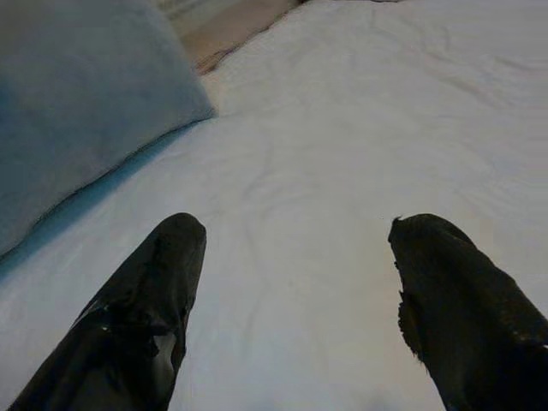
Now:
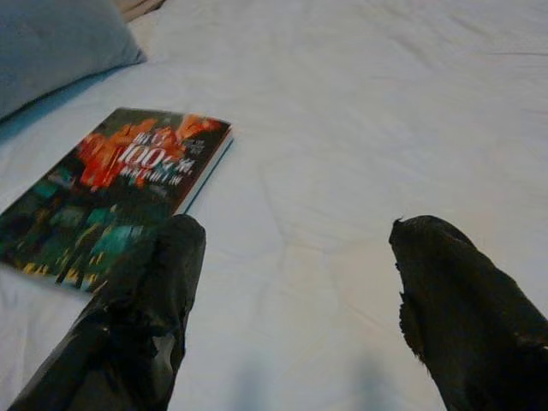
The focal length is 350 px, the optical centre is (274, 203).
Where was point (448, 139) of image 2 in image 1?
[504, 169]
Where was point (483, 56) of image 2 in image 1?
[517, 94]
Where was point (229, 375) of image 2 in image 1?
[354, 387]
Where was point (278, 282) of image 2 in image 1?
[379, 302]
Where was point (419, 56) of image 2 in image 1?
[457, 98]
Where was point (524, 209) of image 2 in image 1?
out of view
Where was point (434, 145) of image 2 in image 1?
[492, 174]
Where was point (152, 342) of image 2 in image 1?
on the gripper
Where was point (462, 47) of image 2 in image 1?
[495, 87]
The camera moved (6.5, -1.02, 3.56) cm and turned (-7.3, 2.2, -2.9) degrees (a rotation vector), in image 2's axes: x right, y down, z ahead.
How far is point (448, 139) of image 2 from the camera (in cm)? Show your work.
Match in image 1: (504, 169)
Lens distortion: small
With the camera's turn undone = (504, 169) rotated by (7.3, -2.2, 2.9) degrees = (492, 136)
Disparity in x = 492 - 448 = 44 px
Pixels from centre = 492 - 274 = 218 px
Depth = (focal length × move right - pixels from centre × move ahead) / disparity = (350 × 6.5 - 218 × 3.56) / 44 = (2275 - 776.08) / 44 = 1498.92 / 44 = 34.1 cm
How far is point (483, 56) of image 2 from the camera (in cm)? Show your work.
Match in image 1: (517, 94)
Lens distortion: small
With the camera's turn undone = (517, 94) rotated by (7.3, -2.2, 2.9) degrees = (515, 59)
Disparity in x = 515 - 483 = 32 px
Pixels from centre = 515 - 274 = 241 px
Depth = (focal length × move right - pixels from centre × move ahead) / disparity = (350 × 6.5 - 241 × 3.56) / 32 = (2275 - 857.96) / 32 = 1417.04 / 32 = 44.3 cm
